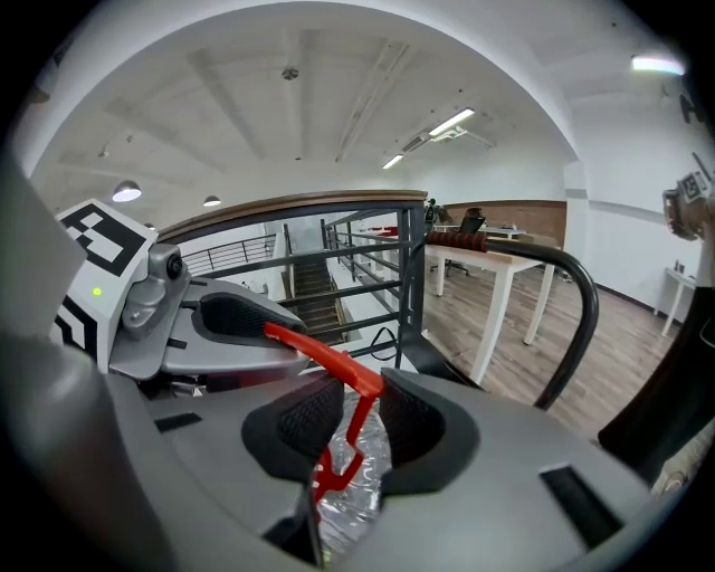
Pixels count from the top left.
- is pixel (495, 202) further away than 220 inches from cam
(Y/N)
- N
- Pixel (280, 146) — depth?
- I'd say 384.4 centimetres.
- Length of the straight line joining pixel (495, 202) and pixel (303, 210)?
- Around 459.3 centimetres.
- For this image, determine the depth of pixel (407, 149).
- Roughly 341.1 centimetres from the viewpoint.
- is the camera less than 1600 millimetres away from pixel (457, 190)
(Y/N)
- N
